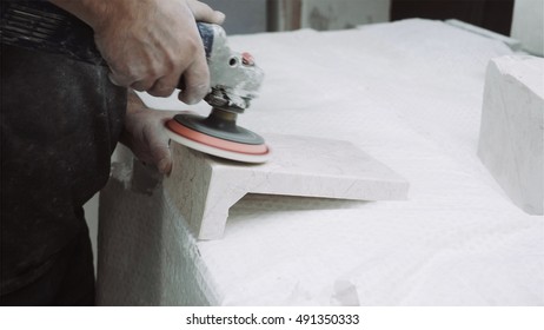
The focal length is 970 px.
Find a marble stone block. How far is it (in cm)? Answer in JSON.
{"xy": [276, 177], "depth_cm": 115.6}
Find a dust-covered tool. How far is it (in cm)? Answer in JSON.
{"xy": [224, 107], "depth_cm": 117.1}
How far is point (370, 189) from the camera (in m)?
1.216
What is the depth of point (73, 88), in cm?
124.4
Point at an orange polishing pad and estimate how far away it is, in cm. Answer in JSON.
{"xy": [217, 144], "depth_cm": 113.7}
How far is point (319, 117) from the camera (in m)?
1.567
